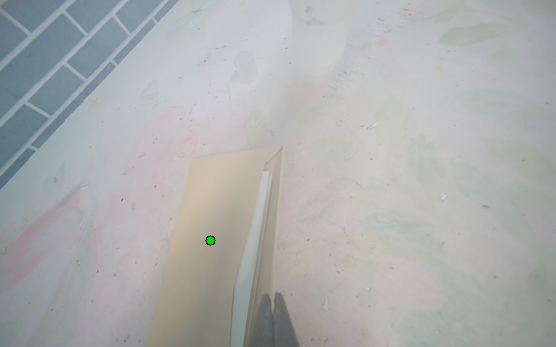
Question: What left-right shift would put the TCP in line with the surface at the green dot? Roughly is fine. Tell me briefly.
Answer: About 54 mm left, I think.

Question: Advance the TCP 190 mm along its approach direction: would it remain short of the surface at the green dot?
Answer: No.

